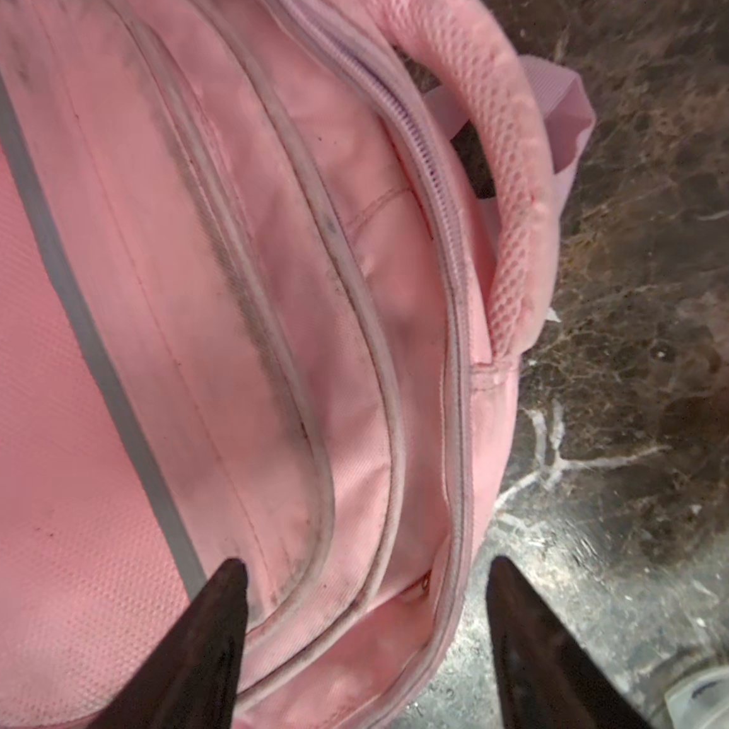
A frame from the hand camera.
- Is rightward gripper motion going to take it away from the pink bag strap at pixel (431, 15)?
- no
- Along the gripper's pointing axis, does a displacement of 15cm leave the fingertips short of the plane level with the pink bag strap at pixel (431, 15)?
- no
